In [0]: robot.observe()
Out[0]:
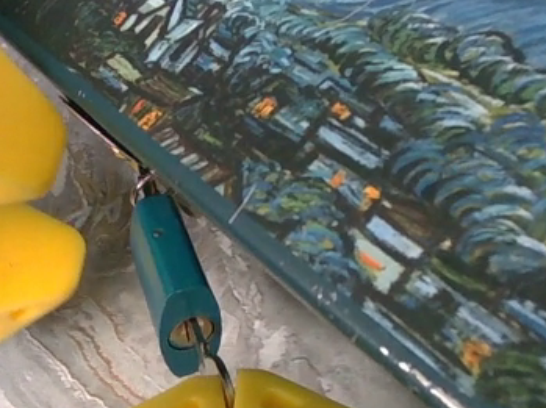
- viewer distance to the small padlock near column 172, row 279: 10 centimetres
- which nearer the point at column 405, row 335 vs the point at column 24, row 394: the point at column 405, row 335
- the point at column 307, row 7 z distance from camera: 8 centimetres
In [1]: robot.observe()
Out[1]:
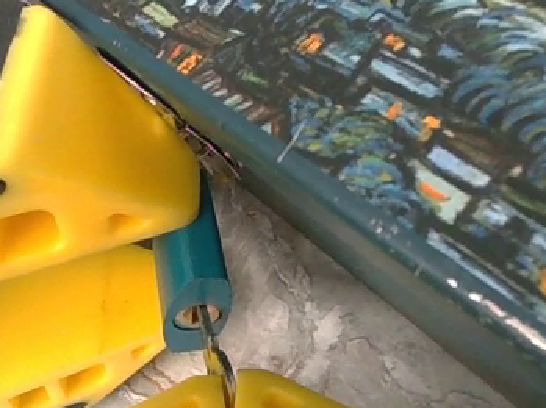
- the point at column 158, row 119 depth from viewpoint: 10 centimetres
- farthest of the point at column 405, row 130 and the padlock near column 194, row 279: the padlock near column 194, row 279
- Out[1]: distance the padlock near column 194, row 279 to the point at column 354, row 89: 5 centimetres
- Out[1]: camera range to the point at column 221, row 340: 15 centimetres
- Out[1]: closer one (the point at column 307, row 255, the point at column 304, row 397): the point at column 304, row 397
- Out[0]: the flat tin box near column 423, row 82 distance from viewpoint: 7 centimetres
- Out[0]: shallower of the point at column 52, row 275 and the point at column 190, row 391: the point at column 190, row 391
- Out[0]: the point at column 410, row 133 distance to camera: 7 centimetres
